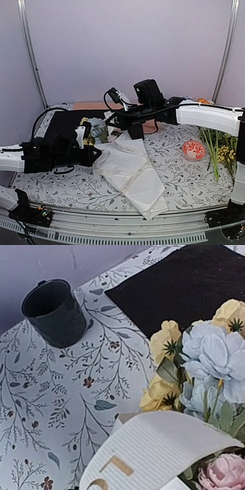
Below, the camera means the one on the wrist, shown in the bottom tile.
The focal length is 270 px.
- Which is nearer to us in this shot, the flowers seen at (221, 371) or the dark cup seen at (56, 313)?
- the flowers
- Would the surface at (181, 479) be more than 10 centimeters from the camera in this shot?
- yep
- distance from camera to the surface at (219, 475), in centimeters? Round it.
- 22 centimeters
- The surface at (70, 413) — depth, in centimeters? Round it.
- 39 centimeters
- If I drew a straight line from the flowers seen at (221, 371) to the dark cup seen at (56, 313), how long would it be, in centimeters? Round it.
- 26 centimeters
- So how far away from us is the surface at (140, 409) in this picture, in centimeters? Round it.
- 36 centimeters
